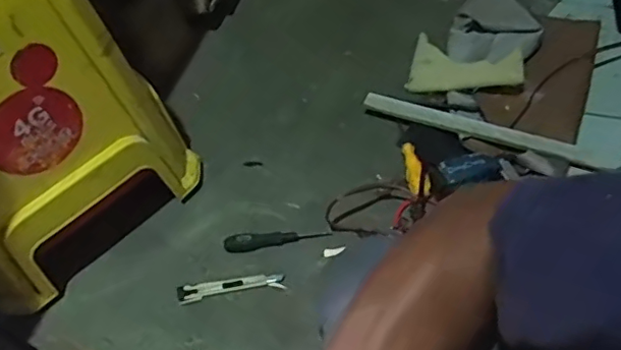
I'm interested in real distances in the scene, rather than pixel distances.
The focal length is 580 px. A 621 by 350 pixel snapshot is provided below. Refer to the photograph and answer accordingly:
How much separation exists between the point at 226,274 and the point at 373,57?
0.513 meters

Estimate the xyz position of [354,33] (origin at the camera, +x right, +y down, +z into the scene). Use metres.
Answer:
(0.084, -0.271, 1.111)

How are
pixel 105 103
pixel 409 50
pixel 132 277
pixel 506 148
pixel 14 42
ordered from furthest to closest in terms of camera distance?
pixel 409 50 > pixel 506 148 > pixel 132 277 > pixel 105 103 > pixel 14 42

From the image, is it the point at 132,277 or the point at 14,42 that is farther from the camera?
the point at 132,277

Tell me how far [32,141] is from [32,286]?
23.1 cm

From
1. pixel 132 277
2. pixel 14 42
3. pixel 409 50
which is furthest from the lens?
pixel 409 50

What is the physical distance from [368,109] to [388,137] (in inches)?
2.42

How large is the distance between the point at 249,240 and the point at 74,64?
13.96 inches

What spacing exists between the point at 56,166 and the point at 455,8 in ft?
2.775

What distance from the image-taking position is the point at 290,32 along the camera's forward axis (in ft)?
3.812

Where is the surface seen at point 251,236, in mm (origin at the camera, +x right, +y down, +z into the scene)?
(-89, 94, 888)

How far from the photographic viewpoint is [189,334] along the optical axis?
81.4 centimetres

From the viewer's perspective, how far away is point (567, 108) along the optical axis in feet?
3.425

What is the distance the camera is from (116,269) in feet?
2.838

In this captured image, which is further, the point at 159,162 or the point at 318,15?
the point at 318,15

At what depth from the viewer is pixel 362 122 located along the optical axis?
1.028 metres

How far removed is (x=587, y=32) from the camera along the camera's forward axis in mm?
1128

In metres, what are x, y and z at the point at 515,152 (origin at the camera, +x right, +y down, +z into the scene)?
(0.338, -0.038, 0.961)

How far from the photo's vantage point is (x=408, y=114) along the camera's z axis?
3.294 ft

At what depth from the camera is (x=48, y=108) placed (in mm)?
701

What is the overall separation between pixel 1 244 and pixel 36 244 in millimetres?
42

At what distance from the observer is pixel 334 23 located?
1110mm
